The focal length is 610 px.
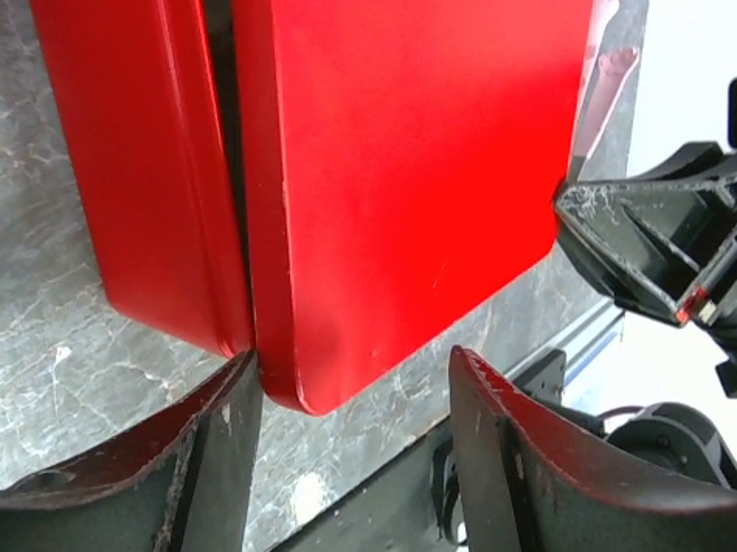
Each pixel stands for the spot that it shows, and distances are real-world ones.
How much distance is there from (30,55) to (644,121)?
1.922ft

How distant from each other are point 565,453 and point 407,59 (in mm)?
111

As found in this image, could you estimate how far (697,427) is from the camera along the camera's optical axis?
1.250 feet

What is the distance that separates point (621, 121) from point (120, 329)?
1.650 feet

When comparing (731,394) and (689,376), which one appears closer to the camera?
(731,394)

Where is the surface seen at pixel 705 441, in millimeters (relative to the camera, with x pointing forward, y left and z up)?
(371, -207, -102)

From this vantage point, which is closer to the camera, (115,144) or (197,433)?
(197,433)

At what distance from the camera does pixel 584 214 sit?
0.927 feet

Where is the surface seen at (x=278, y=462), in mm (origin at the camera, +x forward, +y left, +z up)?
(265, 40, -82)

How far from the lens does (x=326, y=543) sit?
30.3cm

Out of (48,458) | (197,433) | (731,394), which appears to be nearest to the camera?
(197,433)

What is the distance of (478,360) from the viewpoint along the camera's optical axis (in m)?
0.133

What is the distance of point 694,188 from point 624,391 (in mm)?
492

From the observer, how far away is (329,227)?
0.482 feet

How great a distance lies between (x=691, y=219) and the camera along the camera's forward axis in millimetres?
295

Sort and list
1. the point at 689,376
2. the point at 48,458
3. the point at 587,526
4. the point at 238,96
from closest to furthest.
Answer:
the point at 587,526 < the point at 238,96 < the point at 48,458 < the point at 689,376

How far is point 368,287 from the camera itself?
0.166 m

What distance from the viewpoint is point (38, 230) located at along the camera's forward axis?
0.165m

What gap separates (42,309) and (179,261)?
0.050 metres

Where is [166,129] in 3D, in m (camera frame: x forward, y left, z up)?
(0.136, 0.045, 0.033)

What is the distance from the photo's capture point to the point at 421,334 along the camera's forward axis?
198 millimetres

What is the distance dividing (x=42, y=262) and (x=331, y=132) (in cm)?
9.2

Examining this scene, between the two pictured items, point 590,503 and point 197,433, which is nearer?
point 590,503
